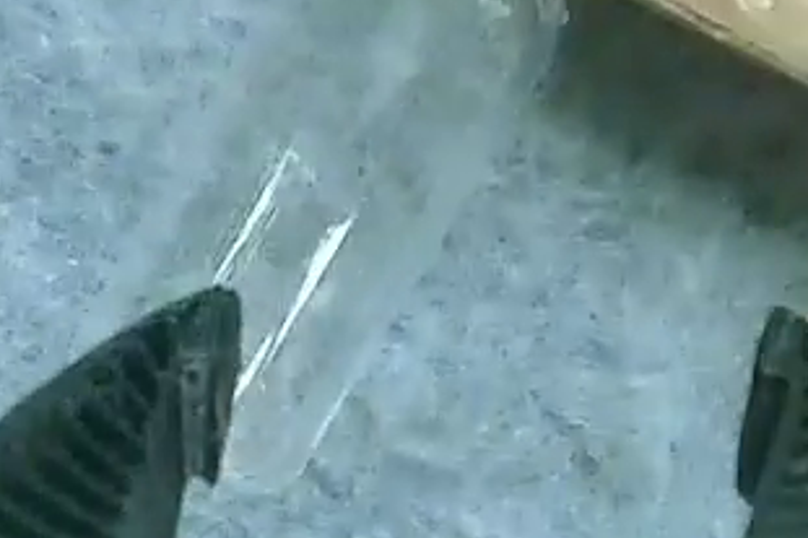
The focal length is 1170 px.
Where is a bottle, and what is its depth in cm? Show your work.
Pixel: (378, 97)
Endpoints: (240, 75), (461, 203)
Apparent span = √((461 - 240)² + (203 - 75)²) = 255 px
Real span ≈ 4.3 cm
Depth = focal length · real span / apparent span = 1170 · 4.3 / 255 = 19.7 cm
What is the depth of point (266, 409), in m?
0.206
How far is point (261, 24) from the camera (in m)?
0.199
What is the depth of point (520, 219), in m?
0.198
